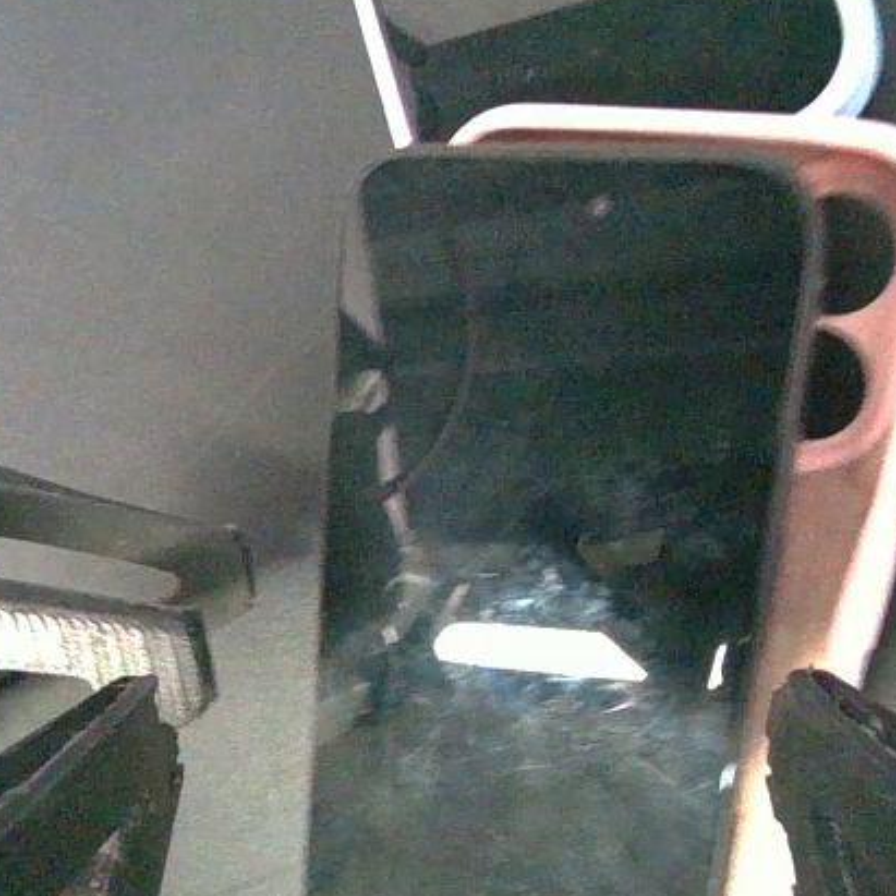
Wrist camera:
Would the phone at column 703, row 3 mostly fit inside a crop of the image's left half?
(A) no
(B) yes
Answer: (A)
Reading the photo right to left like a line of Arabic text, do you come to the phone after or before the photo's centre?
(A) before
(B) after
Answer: (A)
